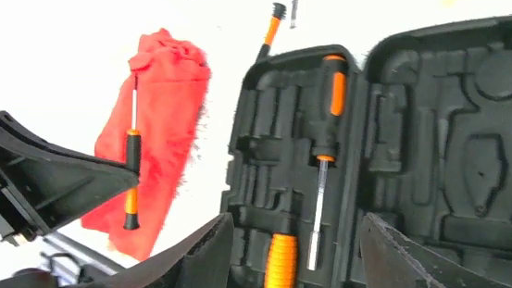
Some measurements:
Given the gripper's current pointing direction, how far ahead of the fingertips is the screwdriver at (334, 67), in centimetres? Round it. Reply in plain English.
Answer: Approx. 21 cm.
With respect to the gripper, is the screwdriver at (334, 67) located on the left or on the right? Reply in plain English.
Answer: From what I can see, right.
The tool case at (452, 131) — how far ahead of the fingertips along the approach axis, in centimetres? Round it. Reply in plain English.
Answer: Close to 13 cm.
Looking down from my wrist, is the tool case at (452, 131) off to my left? (yes/no)
Answer: no
